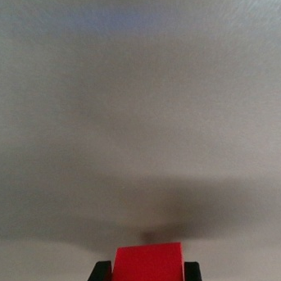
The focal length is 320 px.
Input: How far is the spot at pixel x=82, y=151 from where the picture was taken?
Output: about 15.8 cm
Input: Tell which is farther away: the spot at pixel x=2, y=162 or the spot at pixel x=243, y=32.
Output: the spot at pixel x=2, y=162
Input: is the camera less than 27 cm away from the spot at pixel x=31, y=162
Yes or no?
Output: yes
